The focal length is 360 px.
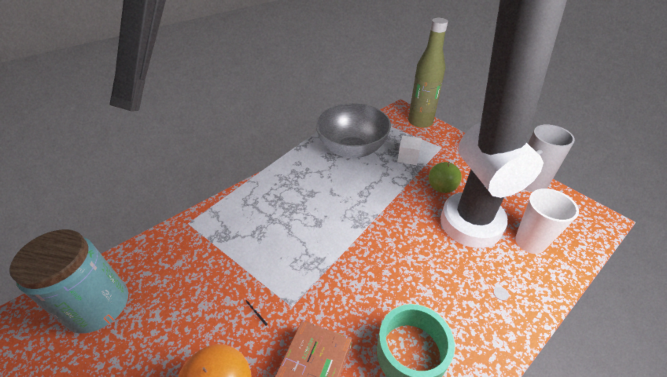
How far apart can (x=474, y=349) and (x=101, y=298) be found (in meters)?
0.502

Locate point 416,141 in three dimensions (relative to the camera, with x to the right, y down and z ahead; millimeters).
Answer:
(170, -96, 736)

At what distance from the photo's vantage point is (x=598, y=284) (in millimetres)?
1280

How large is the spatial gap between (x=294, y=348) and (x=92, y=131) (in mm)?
2052

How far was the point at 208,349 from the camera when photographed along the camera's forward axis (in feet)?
1.368

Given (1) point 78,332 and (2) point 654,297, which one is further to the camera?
(2) point 654,297

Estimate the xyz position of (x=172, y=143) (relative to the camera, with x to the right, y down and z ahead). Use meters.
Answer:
(-0.848, -0.239, 1.892)

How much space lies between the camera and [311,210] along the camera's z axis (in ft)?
2.164

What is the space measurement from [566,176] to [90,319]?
6.149 feet

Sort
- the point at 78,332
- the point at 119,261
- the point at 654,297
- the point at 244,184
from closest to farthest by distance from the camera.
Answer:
1. the point at 78,332
2. the point at 119,261
3. the point at 244,184
4. the point at 654,297

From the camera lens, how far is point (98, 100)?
2209 millimetres

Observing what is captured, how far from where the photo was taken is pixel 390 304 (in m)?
0.527

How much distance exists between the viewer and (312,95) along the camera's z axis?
7.295ft

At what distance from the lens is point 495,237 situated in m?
0.580

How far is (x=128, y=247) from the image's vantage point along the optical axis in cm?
60.4

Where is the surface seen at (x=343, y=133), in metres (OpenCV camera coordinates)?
(0.022, -0.124, 0.814)

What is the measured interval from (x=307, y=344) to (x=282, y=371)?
43 millimetres

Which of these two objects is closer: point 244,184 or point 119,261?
point 119,261

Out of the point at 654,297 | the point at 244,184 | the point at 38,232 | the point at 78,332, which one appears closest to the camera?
the point at 78,332

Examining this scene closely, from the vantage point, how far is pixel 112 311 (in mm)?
499

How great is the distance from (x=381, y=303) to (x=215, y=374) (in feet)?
0.802

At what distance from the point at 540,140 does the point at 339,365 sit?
0.498m
